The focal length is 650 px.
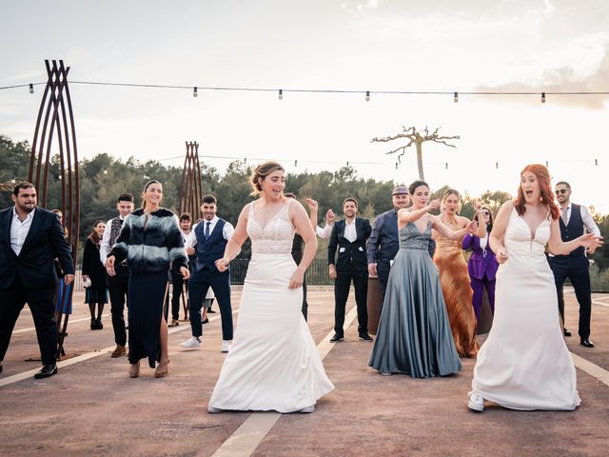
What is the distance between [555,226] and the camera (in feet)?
18.6

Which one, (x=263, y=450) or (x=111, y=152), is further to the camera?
(x=111, y=152)

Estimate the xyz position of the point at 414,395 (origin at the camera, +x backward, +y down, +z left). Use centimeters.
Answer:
(-584, 150, -99)

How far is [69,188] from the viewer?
8.49 m

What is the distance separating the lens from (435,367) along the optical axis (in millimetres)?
6902

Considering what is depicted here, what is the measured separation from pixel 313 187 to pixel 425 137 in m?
29.1

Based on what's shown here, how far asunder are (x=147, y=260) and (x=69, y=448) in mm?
2823

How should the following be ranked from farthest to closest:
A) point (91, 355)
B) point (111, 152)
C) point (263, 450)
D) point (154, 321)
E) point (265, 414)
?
1. point (111, 152)
2. point (91, 355)
3. point (154, 321)
4. point (265, 414)
5. point (263, 450)

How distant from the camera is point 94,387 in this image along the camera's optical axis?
20.9 feet

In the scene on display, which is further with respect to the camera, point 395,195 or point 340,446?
point 395,195

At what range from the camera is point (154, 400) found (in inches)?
225

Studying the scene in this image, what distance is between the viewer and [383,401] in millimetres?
5590

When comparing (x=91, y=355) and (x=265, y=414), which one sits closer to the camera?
(x=265, y=414)

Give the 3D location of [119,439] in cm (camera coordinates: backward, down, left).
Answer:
(-446, 145, 127)

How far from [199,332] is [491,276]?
4.38 meters

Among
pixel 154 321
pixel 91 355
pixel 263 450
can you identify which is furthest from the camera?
pixel 91 355

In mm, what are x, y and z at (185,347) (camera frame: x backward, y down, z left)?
(-9047, 1651, 1665)

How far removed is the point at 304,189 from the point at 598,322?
4794 centimetres

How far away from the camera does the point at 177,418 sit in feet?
16.5

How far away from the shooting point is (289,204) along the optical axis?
19.0 feet

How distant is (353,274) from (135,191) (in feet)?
167

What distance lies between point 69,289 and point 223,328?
9.62 ft

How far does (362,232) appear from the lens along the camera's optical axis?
10062 mm
